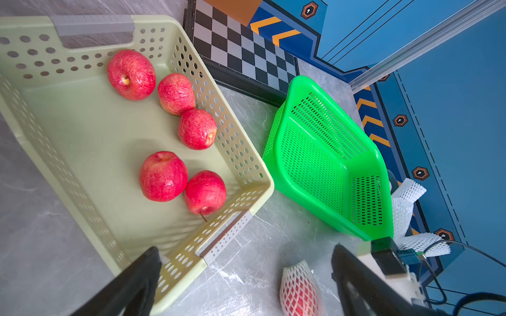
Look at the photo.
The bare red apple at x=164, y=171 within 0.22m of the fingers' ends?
Yes.
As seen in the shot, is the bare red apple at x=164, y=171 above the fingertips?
Yes.
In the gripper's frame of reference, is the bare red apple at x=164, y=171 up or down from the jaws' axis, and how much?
Down: 2.8cm.
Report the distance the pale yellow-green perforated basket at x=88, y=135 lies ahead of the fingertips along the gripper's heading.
16.0cm.
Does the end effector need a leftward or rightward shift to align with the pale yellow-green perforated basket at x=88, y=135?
Left.
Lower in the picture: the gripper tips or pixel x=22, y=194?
The gripper tips.
